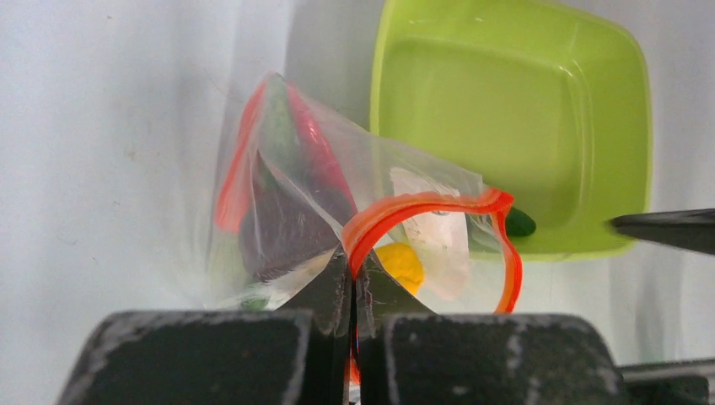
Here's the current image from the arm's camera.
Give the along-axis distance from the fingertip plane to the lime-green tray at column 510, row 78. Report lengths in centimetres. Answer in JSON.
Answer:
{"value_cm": 34.9}
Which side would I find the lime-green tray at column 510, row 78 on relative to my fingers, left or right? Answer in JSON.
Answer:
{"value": "right"}
